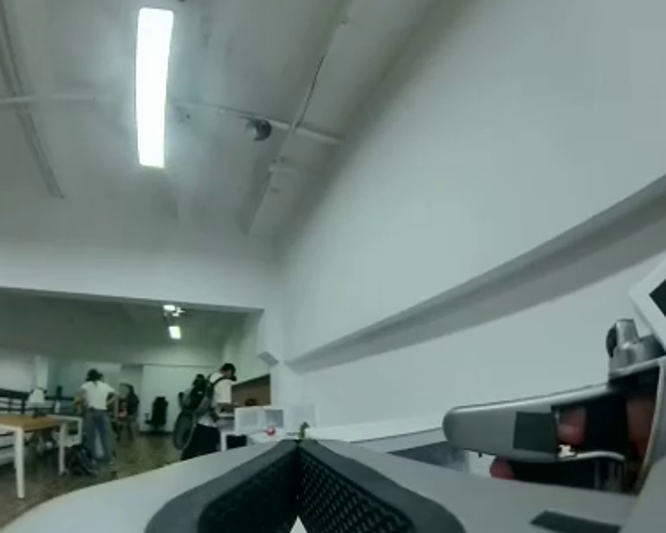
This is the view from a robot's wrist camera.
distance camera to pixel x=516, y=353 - 3.1 feet
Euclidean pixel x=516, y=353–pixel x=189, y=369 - 16.3 feet
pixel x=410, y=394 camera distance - 4.5 feet
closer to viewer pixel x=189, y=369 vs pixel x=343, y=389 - pixel x=343, y=389
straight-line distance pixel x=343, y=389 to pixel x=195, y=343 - 12.3 feet
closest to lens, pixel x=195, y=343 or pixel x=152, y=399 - pixel x=152, y=399
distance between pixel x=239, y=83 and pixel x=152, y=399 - 15.9 feet
